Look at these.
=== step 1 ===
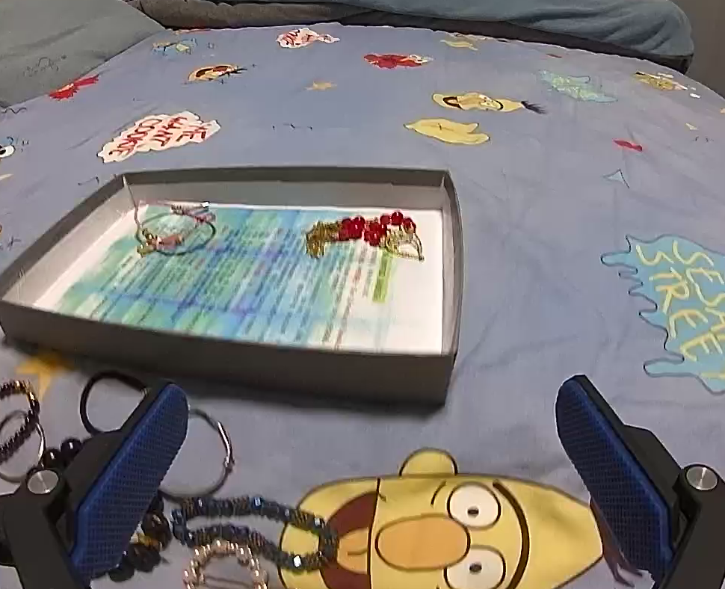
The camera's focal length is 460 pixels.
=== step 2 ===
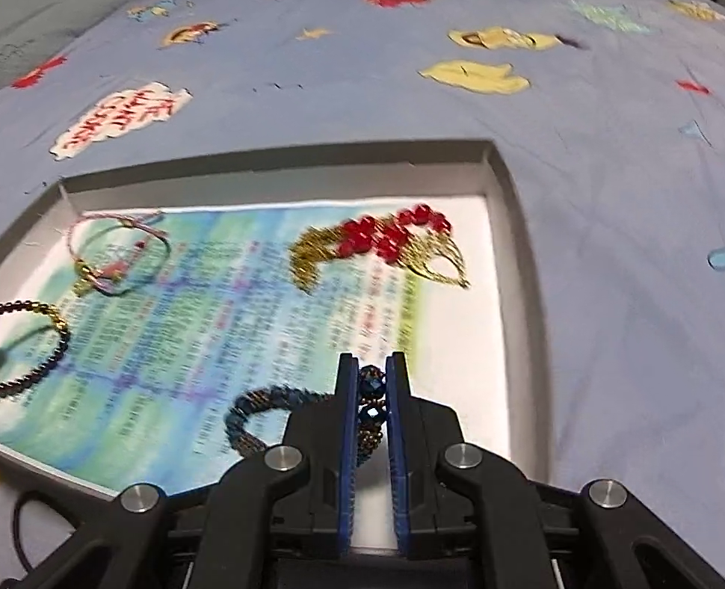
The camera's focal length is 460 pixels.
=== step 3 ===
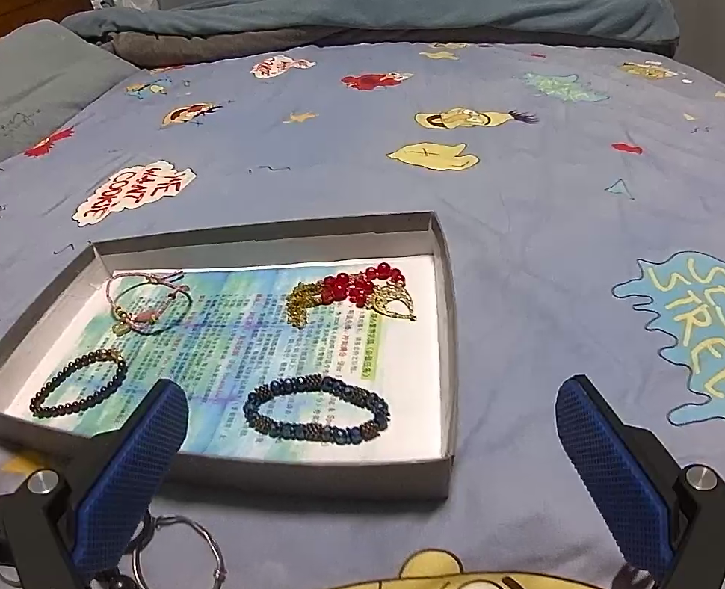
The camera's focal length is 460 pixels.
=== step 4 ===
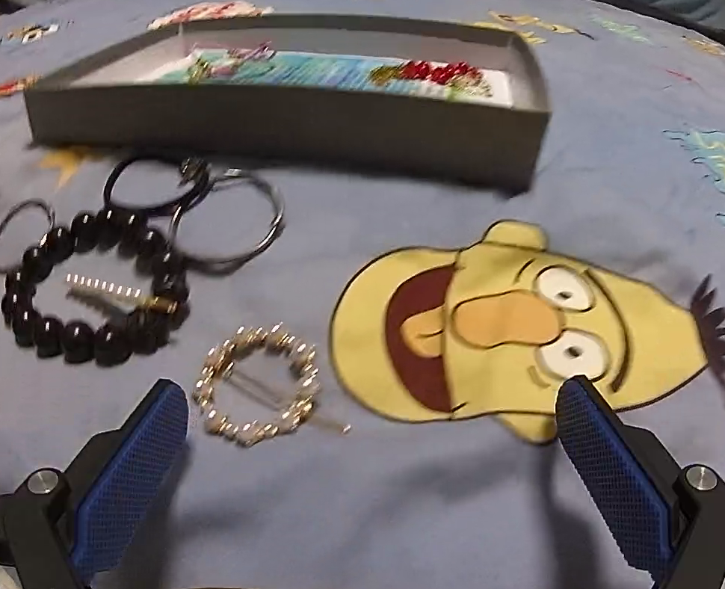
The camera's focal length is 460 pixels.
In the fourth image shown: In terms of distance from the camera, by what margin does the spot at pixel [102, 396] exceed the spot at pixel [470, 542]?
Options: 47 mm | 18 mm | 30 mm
30 mm
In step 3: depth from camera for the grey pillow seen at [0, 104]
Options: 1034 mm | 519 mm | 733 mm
733 mm
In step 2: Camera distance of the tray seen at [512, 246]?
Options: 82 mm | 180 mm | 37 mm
180 mm
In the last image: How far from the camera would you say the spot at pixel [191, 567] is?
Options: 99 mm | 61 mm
99 mm
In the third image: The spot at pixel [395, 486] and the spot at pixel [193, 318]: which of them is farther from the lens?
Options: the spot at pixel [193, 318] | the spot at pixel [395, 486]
the spot at pixel [193, 318]
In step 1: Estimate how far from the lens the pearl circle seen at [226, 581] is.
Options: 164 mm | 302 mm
164 mm
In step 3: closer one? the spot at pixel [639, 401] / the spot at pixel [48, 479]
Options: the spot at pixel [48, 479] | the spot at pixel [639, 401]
the spot at pixel [48, 479]
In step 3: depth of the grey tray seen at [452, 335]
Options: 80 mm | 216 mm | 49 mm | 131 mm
216 mm
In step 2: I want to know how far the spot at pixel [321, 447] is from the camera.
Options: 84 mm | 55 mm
84 mm
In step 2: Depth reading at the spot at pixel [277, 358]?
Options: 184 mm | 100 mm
184 mm
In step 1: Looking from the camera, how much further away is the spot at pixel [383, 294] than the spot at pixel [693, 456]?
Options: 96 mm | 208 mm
96 mm
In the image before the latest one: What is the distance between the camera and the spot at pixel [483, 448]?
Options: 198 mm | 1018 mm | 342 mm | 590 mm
198 mm
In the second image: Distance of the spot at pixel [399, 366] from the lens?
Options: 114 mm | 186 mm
114 mm
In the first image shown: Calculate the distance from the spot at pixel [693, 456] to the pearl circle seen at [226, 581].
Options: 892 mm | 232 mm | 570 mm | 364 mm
232 mm
